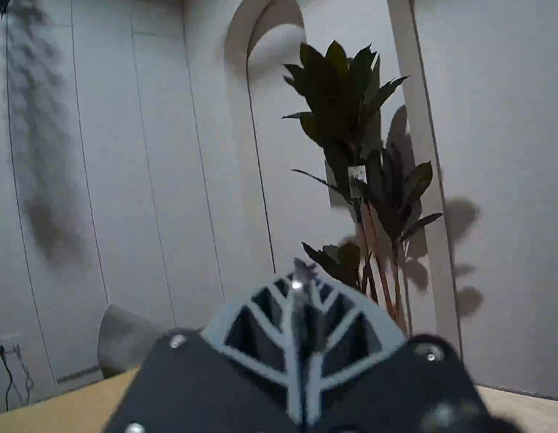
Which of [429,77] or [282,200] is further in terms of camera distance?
[282,200]

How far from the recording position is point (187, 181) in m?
2.578

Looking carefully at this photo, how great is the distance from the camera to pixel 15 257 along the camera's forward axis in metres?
1.926

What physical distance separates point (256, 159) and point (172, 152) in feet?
2.010

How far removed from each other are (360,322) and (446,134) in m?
1.545

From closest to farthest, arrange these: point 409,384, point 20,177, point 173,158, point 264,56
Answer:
point 409,384 < point 20,177 < point 264,56 < point 173,158

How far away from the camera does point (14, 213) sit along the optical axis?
1.927 meters

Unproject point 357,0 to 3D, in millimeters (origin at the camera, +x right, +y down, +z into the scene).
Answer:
(339, -940, 1411)

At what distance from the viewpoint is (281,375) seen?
76 millimetres

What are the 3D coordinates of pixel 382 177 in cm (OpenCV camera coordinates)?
(40.9, -14.6, 138.2)

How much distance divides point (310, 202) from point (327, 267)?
69.2 cm

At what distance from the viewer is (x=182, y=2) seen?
100.91 inches

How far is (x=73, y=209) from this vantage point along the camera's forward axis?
2.122m

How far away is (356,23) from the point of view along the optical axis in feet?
4.725

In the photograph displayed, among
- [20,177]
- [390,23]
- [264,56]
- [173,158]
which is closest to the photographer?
[390,23]

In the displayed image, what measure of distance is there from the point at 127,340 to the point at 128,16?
2.156 metres

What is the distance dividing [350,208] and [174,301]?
1478 mm

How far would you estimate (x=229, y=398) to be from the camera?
0.068 metres

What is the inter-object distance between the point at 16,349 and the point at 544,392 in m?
2.616

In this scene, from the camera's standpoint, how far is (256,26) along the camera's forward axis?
2250mm

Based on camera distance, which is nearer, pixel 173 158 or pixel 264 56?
pixel 264 56

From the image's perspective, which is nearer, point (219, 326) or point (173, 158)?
point (219, 326)

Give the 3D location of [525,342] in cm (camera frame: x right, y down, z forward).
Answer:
(97.8, 52.3, 130.9)
